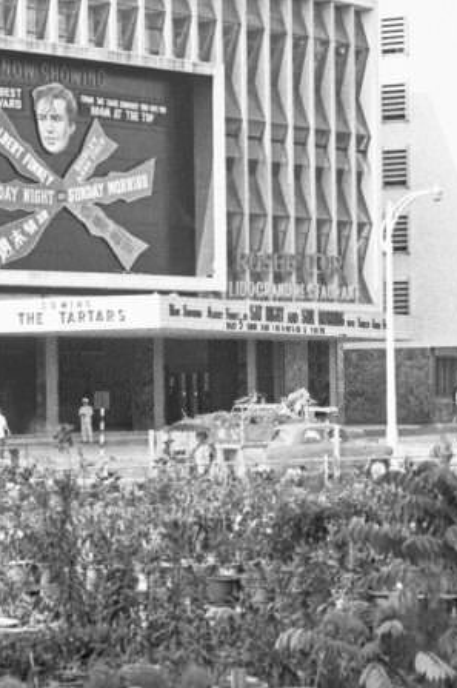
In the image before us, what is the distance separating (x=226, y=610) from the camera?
13.4m

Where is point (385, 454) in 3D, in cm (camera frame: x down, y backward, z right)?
(235, -4388, 332)

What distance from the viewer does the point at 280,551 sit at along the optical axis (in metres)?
15.2

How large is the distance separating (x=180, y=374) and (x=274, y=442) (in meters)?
30.9

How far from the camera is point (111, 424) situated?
246 ft

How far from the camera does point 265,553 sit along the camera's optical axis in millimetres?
15540

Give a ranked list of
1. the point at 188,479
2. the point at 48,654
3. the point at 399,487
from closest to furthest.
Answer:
1. the point at 399,487
2. the point at 48,654
3. the point at 188,479

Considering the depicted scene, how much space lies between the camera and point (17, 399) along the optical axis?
72117mm

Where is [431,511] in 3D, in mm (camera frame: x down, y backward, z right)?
(683, -8444, 828)

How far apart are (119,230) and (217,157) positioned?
5332 millimetres

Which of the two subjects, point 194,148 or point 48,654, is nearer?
point 48,654

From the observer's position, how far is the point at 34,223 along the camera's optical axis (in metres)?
71.2

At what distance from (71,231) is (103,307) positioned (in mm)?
4253

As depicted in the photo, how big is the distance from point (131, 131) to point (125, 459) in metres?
29.2

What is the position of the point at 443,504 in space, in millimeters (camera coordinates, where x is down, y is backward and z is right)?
(650, -8422, 875)

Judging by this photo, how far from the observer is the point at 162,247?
7553cm

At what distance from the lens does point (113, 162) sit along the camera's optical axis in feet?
242

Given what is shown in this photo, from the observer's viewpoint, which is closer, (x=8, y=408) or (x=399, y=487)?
(x=399, y=487)

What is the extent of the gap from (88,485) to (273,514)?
2.05 m

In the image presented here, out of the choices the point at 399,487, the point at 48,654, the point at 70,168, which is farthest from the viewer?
the point at 70,168

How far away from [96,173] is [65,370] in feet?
23.0

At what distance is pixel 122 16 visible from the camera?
75.7 m

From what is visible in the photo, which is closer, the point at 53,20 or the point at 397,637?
the point at 397,637
